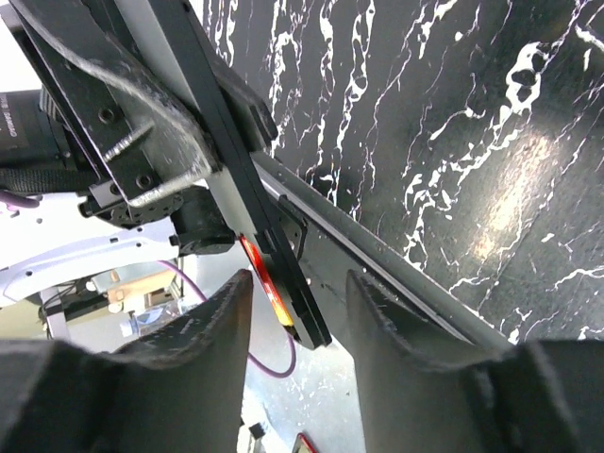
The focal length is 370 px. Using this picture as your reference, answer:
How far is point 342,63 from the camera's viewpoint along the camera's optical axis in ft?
1.246

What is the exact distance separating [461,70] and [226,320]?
27.1 cm

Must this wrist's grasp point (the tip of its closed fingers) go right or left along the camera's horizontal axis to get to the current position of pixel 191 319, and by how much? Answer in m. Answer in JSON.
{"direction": "left", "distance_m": 0.027}

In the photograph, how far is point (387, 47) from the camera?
1.090 feet

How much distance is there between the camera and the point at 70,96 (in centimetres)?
14.8

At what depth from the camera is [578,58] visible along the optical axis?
22.4 centimetres

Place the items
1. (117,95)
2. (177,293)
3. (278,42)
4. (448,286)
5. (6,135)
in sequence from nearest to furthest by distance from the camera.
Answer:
(117,95) < (6,135) < (448,286) < (278,42) < (177,293)

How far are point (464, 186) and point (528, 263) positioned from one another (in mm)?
76

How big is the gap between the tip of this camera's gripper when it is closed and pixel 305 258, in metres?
0.351

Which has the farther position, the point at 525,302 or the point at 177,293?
the point at 177,293

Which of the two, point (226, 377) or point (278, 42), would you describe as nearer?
point (226, 377)

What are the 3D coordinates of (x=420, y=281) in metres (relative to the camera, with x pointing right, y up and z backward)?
(0.111, -0.050, -0.357)

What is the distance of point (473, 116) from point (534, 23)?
0.068m

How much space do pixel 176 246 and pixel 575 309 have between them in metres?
0.395

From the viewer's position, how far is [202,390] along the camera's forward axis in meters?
0.087

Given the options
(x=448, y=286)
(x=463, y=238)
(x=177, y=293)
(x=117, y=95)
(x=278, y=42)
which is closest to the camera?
(x=117, y=95)

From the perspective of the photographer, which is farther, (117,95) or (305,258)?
(305,258)

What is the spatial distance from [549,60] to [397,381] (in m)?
0.249

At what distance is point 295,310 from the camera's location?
0.138 m

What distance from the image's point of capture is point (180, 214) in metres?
0.454

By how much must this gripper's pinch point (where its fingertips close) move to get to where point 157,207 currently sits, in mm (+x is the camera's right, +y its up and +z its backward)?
(-119, 38, -152)

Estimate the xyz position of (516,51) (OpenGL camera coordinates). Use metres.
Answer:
(0.144, 0.122, -0.250)

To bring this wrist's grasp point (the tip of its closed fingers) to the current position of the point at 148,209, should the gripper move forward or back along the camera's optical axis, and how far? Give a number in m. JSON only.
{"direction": "forward", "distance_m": 0.149}

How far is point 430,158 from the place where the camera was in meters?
0.320

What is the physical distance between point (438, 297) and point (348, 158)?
0.171 m

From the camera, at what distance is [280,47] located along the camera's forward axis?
456mm

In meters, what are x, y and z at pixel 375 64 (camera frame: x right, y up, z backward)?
(0.065, 0.156, -0.347)
